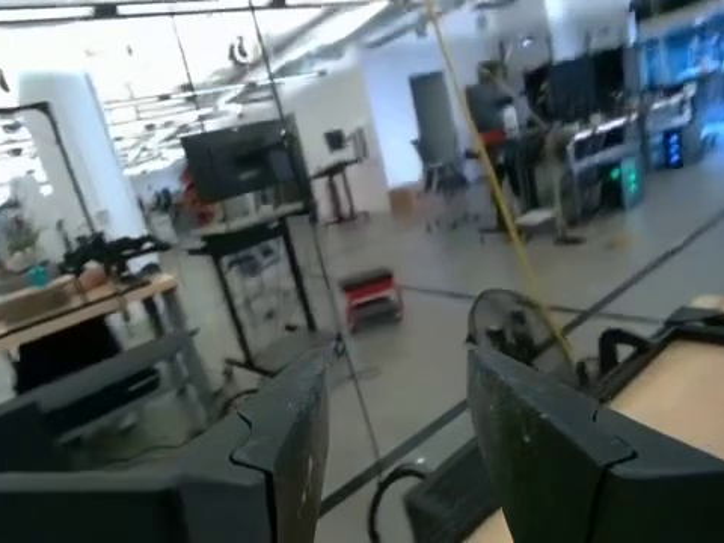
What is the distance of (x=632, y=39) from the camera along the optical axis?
5259 millimetres

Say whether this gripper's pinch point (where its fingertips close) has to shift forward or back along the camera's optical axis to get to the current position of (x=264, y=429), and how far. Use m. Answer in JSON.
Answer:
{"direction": "back", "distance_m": 0.042}

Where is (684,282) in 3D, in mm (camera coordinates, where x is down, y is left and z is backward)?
(69, -1943, -2980)

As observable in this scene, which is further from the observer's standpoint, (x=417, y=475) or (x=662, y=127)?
(x=662, y=127)

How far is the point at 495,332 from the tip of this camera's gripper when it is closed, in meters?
1.862

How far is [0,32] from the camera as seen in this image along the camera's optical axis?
3.549 m

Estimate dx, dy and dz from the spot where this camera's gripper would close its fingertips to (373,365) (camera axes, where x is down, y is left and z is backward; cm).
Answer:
(54.2, -5.7, -280.0)

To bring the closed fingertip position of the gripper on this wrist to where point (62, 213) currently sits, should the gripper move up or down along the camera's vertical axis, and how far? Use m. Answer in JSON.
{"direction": "up", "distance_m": 0.372}

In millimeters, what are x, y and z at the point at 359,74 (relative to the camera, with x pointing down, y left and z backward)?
(-2281, 33, -5677)

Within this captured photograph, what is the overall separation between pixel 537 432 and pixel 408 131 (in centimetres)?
614.3

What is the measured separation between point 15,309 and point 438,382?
2081mm

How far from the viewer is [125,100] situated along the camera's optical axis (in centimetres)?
417.2

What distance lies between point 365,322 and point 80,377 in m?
1.904

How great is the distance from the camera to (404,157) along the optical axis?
19.678ft

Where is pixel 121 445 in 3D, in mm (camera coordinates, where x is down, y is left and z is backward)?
(961, 1328, -2630)

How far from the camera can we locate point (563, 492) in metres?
0.068

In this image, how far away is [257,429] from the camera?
0.068 metres

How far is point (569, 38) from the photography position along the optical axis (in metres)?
5.168

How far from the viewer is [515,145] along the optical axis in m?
4.486

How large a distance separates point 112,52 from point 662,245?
4679mm

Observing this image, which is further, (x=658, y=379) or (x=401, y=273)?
(x=401, y=273)

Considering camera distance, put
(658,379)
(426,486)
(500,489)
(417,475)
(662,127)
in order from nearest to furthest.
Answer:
(500,489) < (658,379) < (426,486) < (417,475) < (662,127)

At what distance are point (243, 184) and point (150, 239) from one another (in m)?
0.618

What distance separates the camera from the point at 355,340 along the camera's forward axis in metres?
3.320

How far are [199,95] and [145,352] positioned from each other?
297.8 cm

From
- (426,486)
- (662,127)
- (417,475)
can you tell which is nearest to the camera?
(426,486)

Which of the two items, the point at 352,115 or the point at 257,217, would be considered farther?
the point at 352,115
